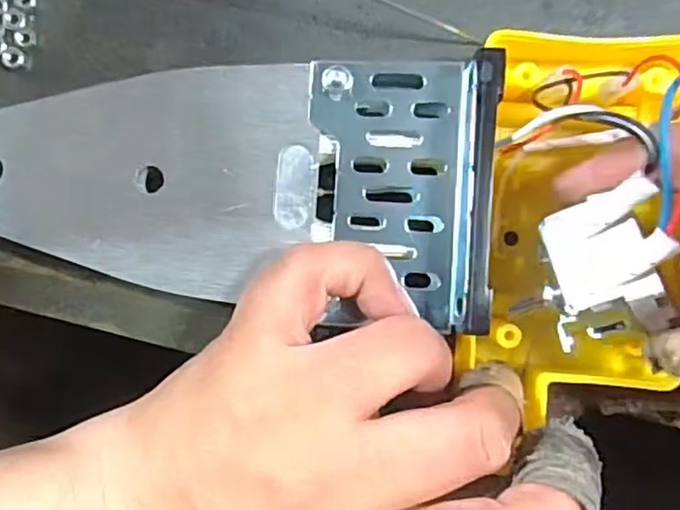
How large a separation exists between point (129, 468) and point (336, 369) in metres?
0.070

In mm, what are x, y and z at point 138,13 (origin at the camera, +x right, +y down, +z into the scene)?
(-67, -79, 208)

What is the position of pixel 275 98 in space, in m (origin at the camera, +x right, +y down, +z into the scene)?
(-0.020, -0.045, 0.189)

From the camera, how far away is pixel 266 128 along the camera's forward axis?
0.189m

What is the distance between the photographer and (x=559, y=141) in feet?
0.678

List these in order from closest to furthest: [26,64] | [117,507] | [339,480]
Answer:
[339,480] < [117,507] < [26,64]

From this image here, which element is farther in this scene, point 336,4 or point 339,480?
point 336,4

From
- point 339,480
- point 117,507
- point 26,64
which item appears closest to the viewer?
point 339,480

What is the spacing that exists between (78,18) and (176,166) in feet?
0.218

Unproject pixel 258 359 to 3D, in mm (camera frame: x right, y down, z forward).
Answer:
(-22, 27, 168)

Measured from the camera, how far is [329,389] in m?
0.161

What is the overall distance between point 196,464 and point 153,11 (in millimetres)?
143

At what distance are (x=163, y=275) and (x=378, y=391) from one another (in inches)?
2.81

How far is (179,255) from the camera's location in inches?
7.35

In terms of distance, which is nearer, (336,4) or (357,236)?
(357,236)

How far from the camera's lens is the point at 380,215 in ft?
0.616

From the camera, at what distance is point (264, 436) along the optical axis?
0.158 meters

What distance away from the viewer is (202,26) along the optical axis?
0.687 ft

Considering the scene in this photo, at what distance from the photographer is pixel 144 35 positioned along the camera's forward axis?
0.680 ft

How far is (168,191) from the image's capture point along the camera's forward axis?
188 mm

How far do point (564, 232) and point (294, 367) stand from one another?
7.8 cm

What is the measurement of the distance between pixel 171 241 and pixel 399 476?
3.55 inches

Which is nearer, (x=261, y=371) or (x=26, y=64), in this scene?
(x=261, y=371)
